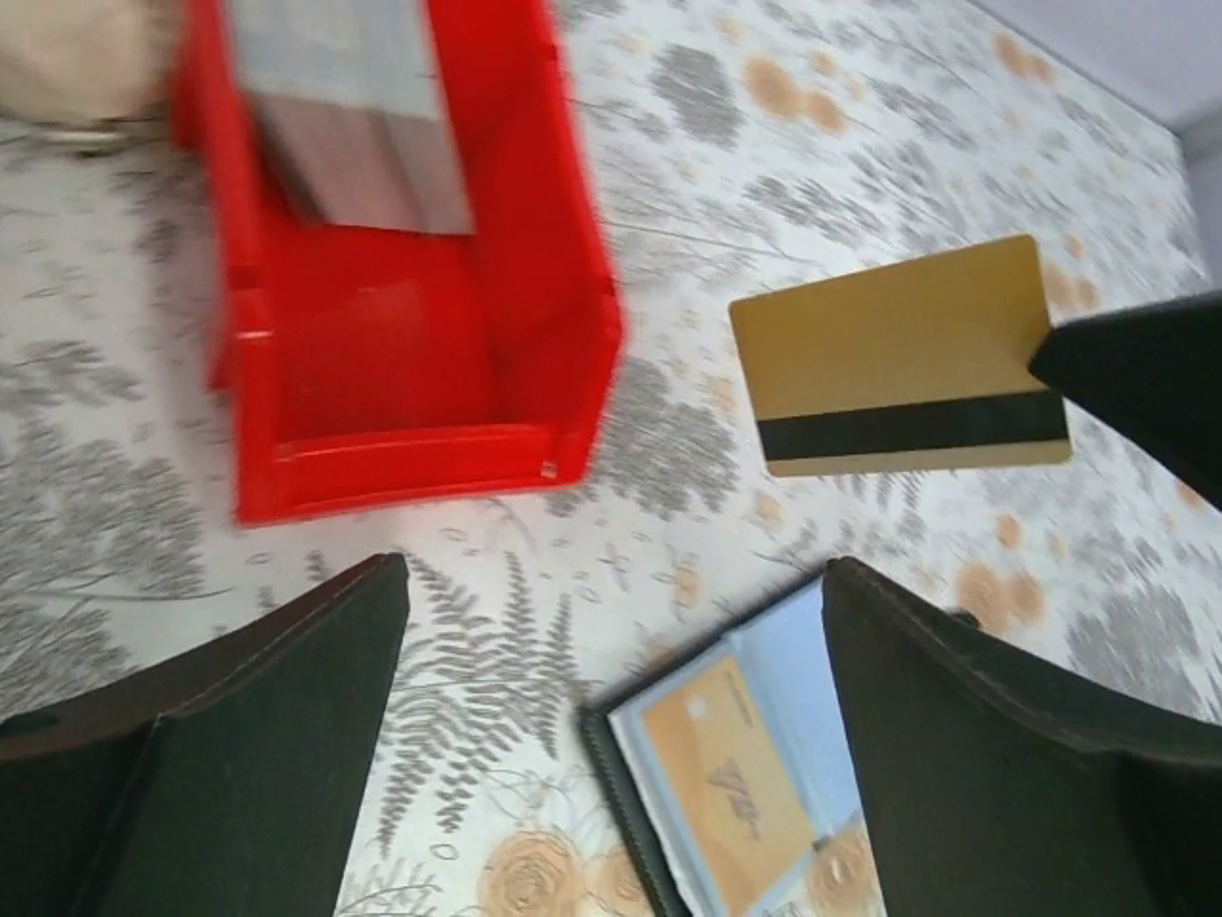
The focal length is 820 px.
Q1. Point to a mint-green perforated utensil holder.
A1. mint-green perforated utensil holder not found

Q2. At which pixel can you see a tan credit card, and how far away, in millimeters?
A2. x=904, y=360, 197 mm

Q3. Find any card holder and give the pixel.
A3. x=734, y=784

